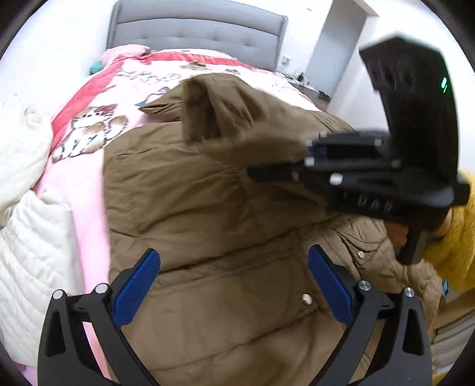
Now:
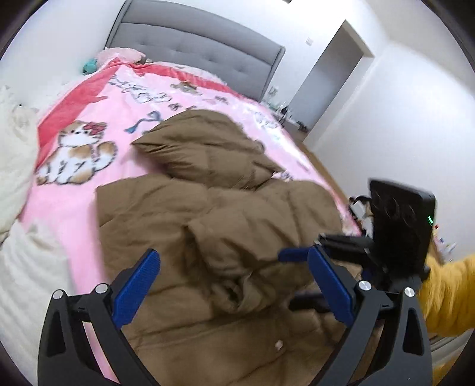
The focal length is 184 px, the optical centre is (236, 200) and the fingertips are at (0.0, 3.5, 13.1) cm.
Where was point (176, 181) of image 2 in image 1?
[175, 122]
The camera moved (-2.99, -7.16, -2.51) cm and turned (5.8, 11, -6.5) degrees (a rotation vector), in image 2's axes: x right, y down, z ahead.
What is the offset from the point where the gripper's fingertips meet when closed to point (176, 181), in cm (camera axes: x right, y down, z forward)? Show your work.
Match in image 1: (175, 122)
Lens distortion: too large to triangulate
Depth by eye: about 24.8 cm
Right of the camera: about -8.4 cm
Down from the camera: about -2.7 cm
From the fingertips = (right, down, depth) - fingertips = (-8.4, -2.7, 24.8) - (0.0, 3.5, 13.1) = (-8.4, -6.2, 11.7) cm
Between the fingers? no
